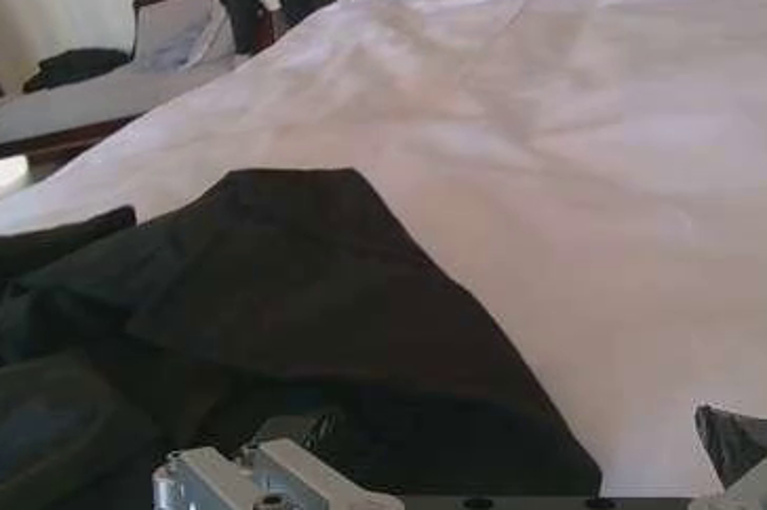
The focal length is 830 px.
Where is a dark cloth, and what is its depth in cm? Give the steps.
Position in the image: (89, 62)
Edges: (33, 76), (127, 53)
Apparent size = sqrt((127 - 33)^2 + (76 - 53)^2) = 97 px
Real size ≈ 43.4 cm
Depth = focal length * real size / apparent size = 830 * 43.4 / 97 = 371.4 cm
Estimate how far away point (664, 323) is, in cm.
29.4
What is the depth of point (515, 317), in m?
0.325
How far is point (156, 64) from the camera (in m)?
3.196
